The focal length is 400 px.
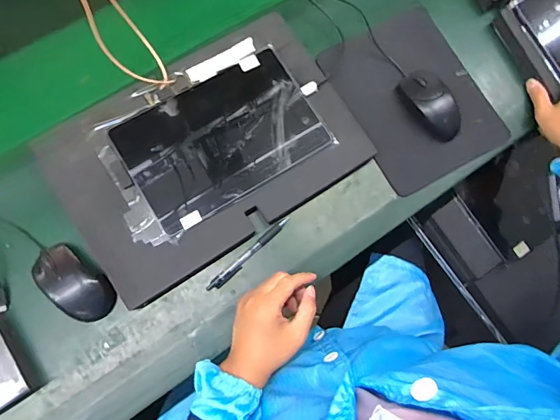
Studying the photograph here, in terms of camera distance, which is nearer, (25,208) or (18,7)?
(25,208)

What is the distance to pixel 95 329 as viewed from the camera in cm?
51.2

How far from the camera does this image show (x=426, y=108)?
0.562 metres

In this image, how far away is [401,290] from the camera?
0.698 m

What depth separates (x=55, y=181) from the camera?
0.537 meters

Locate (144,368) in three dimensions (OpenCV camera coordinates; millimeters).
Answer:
(-165, 194, 502)

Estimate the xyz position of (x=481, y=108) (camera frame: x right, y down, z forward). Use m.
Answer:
(0.306, -0.154, 0.586)

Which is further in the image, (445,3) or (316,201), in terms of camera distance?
(445,3)

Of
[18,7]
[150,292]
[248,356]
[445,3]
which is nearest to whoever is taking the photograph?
[248,356]

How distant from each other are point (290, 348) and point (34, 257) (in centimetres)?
35.0

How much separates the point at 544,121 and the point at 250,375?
20.96 inches

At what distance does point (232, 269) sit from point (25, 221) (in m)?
0.273

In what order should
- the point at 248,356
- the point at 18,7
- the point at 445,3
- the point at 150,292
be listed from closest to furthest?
the point at 248,356, the point at 150,292, the point at 445,3, the point at 18,7

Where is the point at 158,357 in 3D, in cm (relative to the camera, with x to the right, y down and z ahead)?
(-15.0, 18.4, 50.8)

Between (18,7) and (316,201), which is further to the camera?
(18,7)

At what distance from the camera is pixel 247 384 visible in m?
0.451

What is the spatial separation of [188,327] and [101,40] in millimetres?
377

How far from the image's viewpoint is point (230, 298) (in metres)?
0.527

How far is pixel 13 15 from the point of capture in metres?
0.737

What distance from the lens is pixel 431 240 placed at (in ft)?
2.286

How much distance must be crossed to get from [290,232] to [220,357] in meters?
0.183

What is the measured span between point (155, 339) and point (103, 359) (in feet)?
0.210

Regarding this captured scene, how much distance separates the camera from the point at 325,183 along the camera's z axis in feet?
1.794
